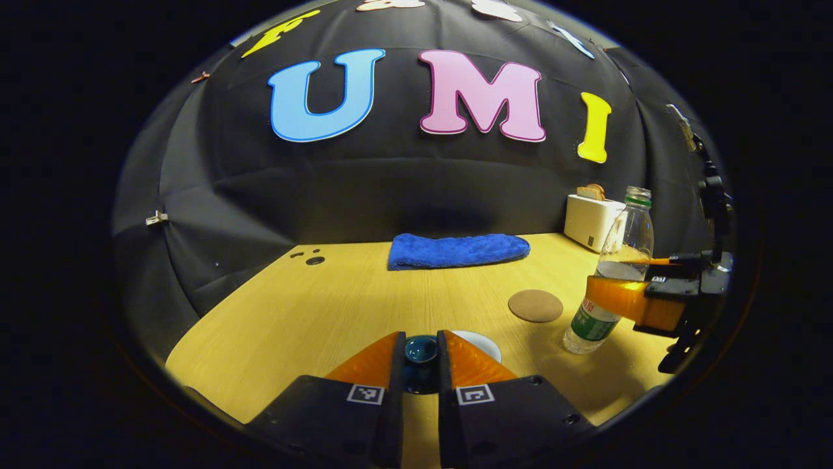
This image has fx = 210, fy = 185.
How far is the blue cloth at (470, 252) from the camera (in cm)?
53.8
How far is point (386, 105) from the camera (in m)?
0.43
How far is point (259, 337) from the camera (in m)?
0.22
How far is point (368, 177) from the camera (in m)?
0.53
